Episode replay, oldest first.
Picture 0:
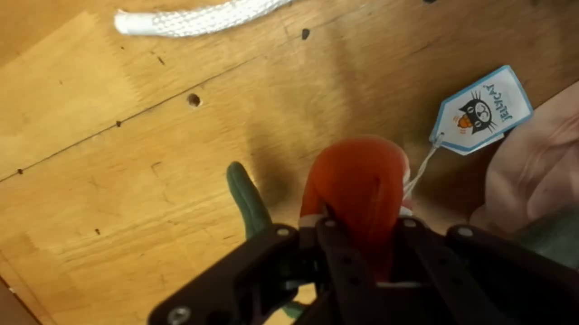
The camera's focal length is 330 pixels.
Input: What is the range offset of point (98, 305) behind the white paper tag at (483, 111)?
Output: 15.7 cm
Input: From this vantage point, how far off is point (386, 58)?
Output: 19.1 cm
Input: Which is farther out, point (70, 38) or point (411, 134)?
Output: point (70, 38)
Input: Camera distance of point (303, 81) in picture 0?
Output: 20.7 cm
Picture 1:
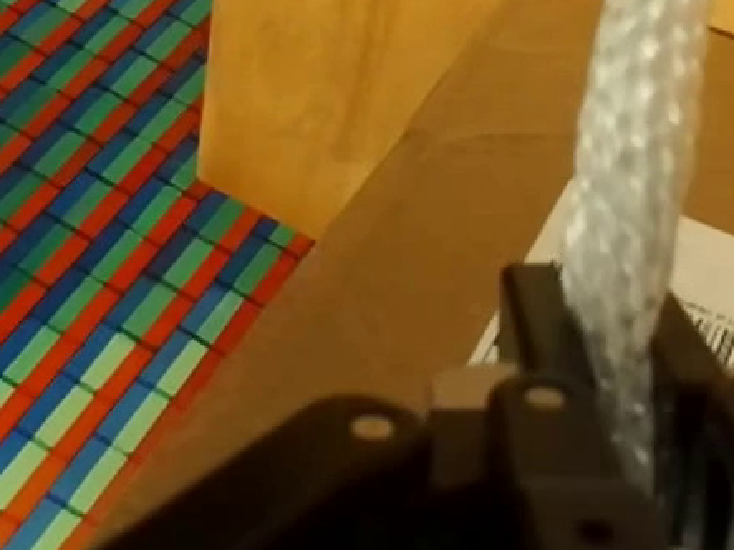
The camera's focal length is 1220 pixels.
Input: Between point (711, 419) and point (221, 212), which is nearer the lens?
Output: point (711, 419)
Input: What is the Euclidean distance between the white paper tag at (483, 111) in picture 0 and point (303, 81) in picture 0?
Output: 10.4 cm
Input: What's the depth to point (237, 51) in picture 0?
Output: 21.1 cm
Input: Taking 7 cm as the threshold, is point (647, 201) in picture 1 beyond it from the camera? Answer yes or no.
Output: yes
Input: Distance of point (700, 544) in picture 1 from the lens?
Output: 14.6 cm
